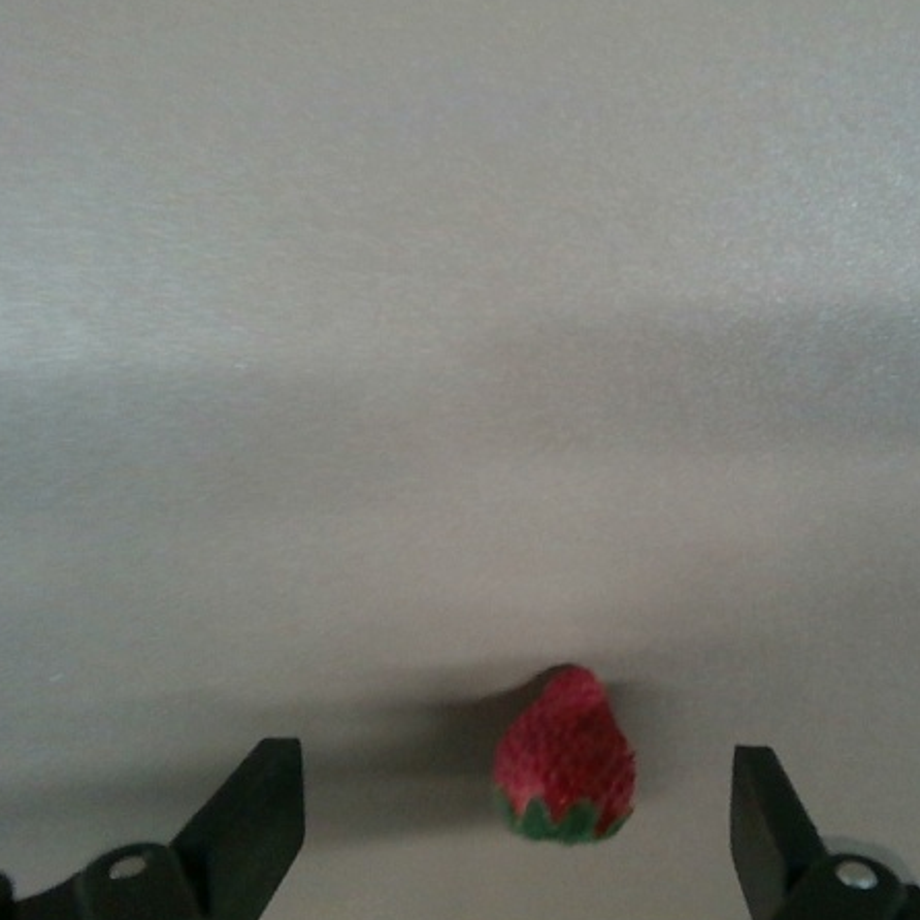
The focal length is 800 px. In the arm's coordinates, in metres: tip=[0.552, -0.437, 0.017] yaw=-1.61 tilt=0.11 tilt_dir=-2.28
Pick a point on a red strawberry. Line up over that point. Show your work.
Red strawberry: pixel (564, 768)
Where the gripper would land: (517, 795)
Gap right in the picture ≈ 0.010 m
Gap up in the picture ≈ 0.007 m
Picture right, in the arm's axes = (cos(yaw), sin(yaw)) = (cos(-1.61), sin(-1.61)) = (-0.039, -0.999)
Picture up, in the arm's axes = (-sin(yaw), cos(yaw)) = (0.999, -0.039)
Move = gap right × picture right + gap up × picture up = 0.010 × (-0.039, -0.999) + 0.007 × (0.999, -0.039) = (0.007, -0.010) m
Goal = tip + move = (0.552, -0.437) + (0.007, -0.010) = (0.559, -0.447) m
Distance to move = √(0.007² + (-0.010)²) = 0.012 m
Already lined up (within 0.02 m)? 0.012 < 0.02, so yes
